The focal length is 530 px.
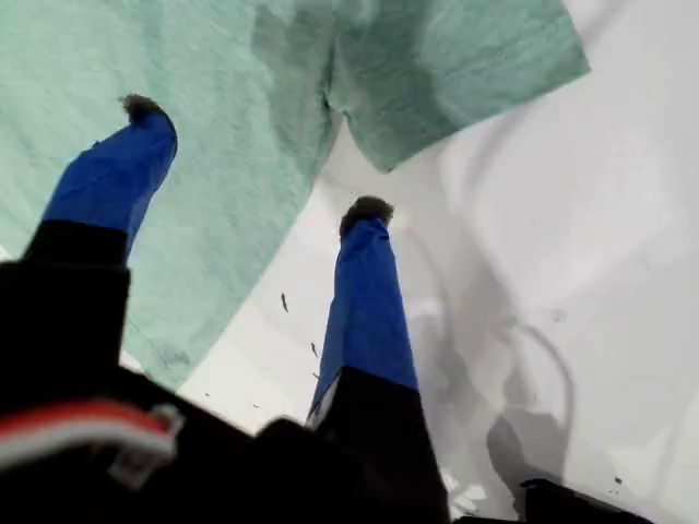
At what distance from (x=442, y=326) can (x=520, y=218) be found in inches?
2.86

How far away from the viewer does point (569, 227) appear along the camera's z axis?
0.24 meters

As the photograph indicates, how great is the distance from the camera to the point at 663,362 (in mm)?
247

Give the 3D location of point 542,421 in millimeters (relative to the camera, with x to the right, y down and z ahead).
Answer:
(103, 84, 284)

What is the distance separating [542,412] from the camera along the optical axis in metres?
0.28

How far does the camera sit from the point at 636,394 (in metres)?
0.26

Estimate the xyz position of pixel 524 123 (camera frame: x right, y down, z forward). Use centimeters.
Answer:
(7.7, -5.9, 23.1)

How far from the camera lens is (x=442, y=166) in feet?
0.82

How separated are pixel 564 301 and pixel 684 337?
5.1 cm

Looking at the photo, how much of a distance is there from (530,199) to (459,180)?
0.108 ft

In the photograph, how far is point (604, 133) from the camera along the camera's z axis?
0.22 m

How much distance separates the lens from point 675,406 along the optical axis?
253 mm

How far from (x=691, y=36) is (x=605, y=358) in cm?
14.3

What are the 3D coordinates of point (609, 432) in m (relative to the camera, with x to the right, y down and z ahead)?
(0.132, 0.086, 0.271)

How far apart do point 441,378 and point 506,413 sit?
0.125 ft

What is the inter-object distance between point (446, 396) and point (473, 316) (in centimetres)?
5.5

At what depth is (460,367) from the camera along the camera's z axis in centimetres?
29.2

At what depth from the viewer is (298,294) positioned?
30.7 centimetres
